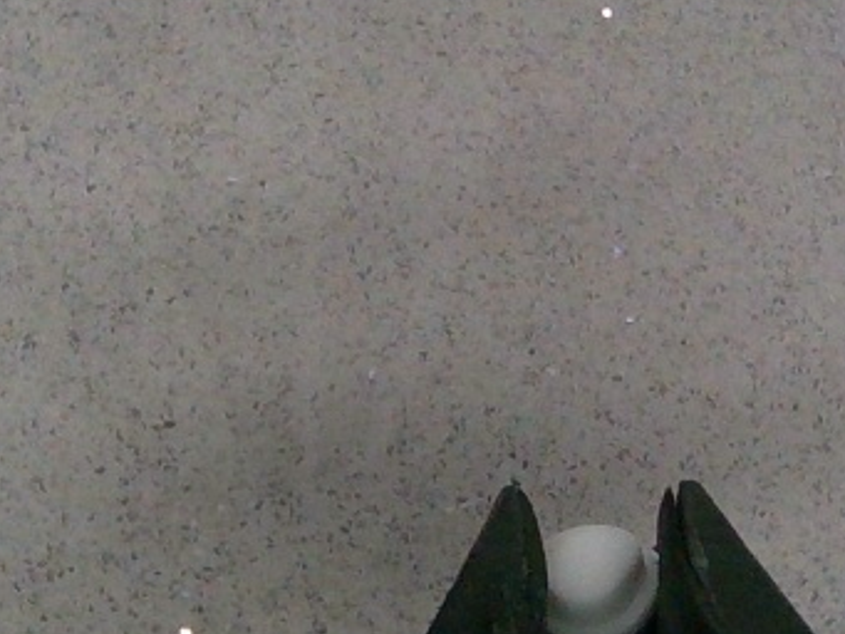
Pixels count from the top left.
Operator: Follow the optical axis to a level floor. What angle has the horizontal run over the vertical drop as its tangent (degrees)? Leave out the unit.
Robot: 24
